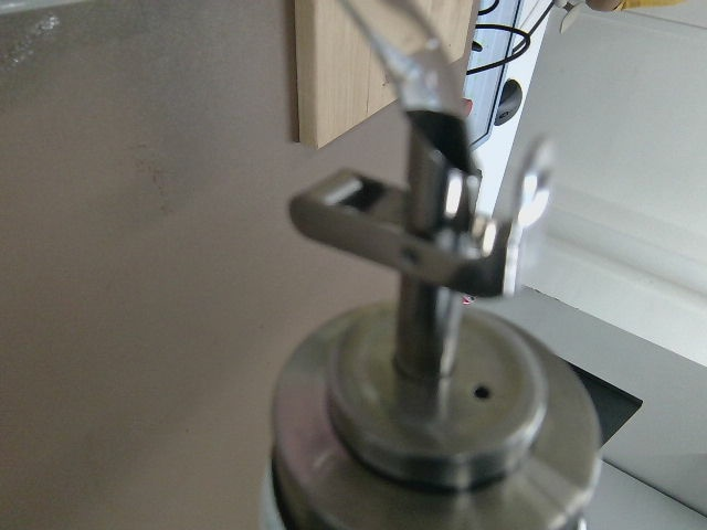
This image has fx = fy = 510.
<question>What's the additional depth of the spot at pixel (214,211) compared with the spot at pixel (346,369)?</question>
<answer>159 mm</answer>
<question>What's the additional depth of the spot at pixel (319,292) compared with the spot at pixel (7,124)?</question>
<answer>300 mm</answer>
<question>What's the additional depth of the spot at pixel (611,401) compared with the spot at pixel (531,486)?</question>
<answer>611 mm</answer>
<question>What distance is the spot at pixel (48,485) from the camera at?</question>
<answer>303 mm</answer>
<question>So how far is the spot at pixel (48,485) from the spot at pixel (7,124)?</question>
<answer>218 mm</answer>
